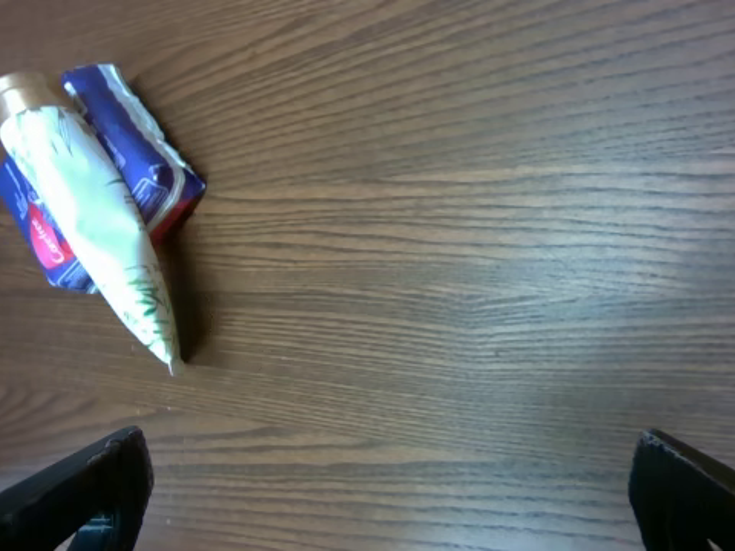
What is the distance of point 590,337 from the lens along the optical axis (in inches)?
10.13

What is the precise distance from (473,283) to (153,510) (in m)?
0.300

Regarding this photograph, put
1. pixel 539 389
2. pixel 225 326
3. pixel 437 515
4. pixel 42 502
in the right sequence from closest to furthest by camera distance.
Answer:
1. pixel 42 502
2. pixel 539 389
3. pixel 437 515
4. pixel 225 326

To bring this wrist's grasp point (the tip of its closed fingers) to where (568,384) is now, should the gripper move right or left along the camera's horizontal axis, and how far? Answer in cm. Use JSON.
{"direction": "right", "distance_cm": 10.4}

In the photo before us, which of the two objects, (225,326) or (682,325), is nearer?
(682,325)

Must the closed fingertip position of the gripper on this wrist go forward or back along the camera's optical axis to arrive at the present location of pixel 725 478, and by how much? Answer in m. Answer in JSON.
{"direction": "back", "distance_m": 0.025}

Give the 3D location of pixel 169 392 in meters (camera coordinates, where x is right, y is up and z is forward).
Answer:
(-0.150, -0.089, 0.382)

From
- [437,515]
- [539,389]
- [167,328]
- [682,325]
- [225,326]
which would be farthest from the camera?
[225,326]

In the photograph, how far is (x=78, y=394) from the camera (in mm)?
425

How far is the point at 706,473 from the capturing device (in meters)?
0.071

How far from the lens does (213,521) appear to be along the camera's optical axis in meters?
0.358

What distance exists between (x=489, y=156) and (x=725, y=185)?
119 mm

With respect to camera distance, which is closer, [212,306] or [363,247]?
[363,247]

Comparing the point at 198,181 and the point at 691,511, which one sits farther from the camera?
the point at 198,181

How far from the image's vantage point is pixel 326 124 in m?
0.334

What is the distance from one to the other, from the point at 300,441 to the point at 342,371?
0.057 m

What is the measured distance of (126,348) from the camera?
1.323 feet

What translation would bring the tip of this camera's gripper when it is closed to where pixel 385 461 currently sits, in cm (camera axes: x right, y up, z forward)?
(0.7, -7.9, 20.9)

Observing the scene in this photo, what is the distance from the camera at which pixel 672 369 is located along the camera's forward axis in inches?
9.45

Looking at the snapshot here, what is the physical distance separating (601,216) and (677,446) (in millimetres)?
200

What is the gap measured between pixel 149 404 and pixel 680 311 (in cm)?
36.7

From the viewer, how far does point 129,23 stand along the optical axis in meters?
0.424

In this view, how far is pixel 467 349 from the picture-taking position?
0.285 m

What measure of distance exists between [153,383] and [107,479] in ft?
1.091

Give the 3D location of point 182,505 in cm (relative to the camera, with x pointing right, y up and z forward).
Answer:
(-13.5, -17.0, 37.0)

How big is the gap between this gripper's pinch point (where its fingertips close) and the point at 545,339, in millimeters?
196

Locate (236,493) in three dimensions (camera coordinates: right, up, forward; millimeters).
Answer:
(-91, -152, 350)
